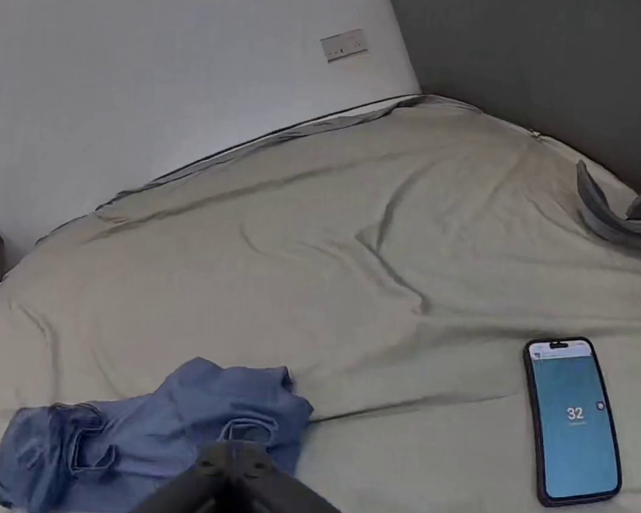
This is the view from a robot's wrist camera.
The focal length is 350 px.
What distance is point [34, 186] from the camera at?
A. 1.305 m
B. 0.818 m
A.
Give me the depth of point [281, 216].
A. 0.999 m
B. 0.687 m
B.
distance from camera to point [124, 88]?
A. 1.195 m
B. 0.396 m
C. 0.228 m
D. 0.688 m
A.
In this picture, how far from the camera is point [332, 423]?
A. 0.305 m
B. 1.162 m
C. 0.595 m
A.
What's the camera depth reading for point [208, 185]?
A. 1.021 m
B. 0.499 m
A.
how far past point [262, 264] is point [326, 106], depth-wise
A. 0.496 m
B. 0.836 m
B.
